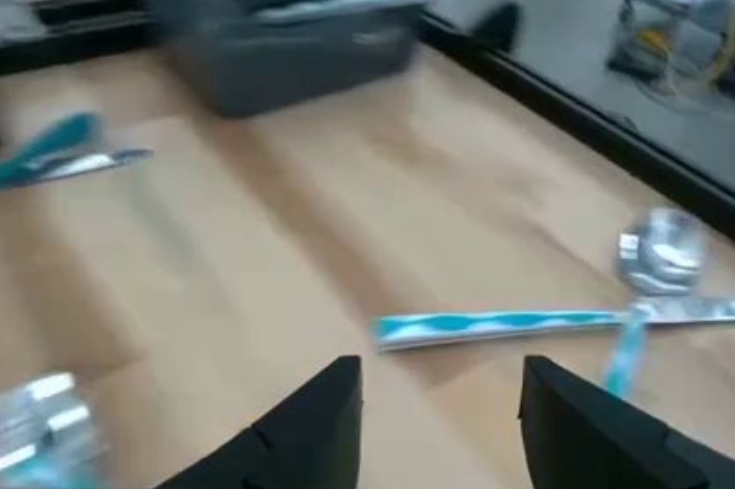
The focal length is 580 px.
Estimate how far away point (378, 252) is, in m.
0.313
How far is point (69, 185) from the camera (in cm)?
33.2
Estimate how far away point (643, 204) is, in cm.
36.3
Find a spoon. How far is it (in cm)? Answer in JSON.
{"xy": [661, 241], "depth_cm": 31.1}
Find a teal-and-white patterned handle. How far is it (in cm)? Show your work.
Pixel: (422, 330)
Edge pixels: (374, 334), (623, 317)
Size in the image = √((623 − 374)² + (334 − 317)²) = 250 px
Physical size ≈ 12.4 cm
Depth = focal length × physical size / size in the image = 580 × 12.4 / 250 = 28.8 cm
